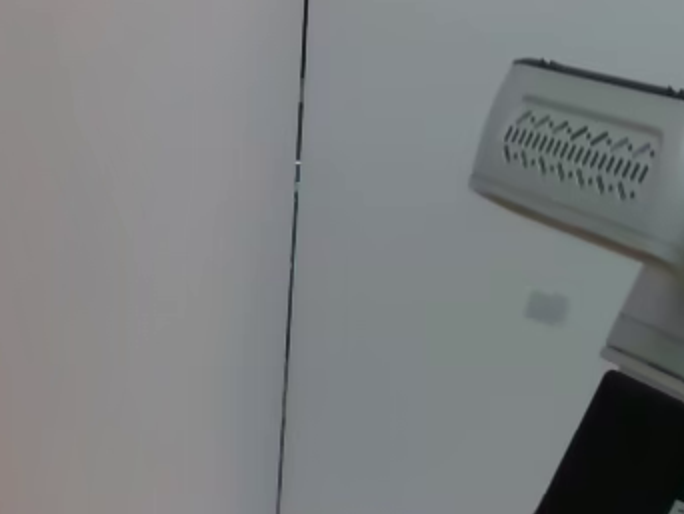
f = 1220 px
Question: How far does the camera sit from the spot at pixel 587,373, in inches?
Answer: 32.7 in

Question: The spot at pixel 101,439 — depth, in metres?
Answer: 0.694 m

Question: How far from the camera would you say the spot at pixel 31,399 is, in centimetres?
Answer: 63.6 cm

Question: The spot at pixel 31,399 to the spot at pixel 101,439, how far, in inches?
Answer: 2.7 in

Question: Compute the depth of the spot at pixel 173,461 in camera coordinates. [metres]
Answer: 0.766 m

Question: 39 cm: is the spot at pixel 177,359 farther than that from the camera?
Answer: Yes

